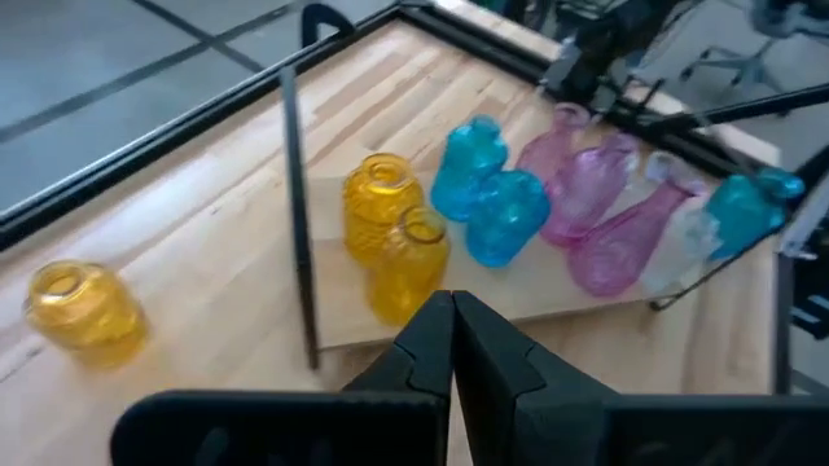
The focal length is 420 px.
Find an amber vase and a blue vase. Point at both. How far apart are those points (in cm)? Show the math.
Amber vase: at (407, 272), depth: about 32.4 cm
Blue vase: at (511, 211), depth: about 37.7 cm
Difference in the image plane: about 10.5 cm
Depth difference = 37.7 - 32.4 = 5.3 cm
Distance = sqrt(difference in the image plane^2 + depth difference^2) = sqrt(10.5^2 + 5.3^2) = 11.8 cm
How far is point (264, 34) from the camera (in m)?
2.180
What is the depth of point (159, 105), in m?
1.737
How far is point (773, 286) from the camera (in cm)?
55.4
